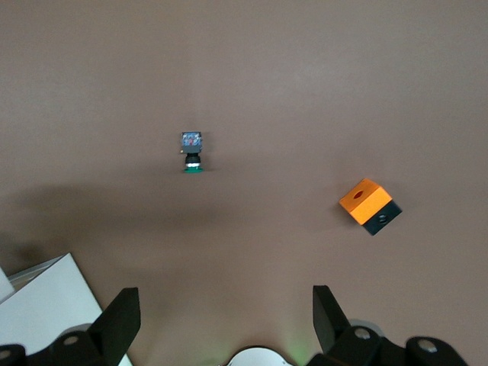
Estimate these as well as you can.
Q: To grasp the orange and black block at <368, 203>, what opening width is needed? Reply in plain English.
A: Around 89 millimeters, I'd say.
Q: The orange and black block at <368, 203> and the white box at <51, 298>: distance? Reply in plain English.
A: Around 611 millimeters.
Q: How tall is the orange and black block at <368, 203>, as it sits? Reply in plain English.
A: Its top is 77 millimeters up.
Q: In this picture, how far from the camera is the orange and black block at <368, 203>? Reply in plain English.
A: Depth: 525 millimeters.
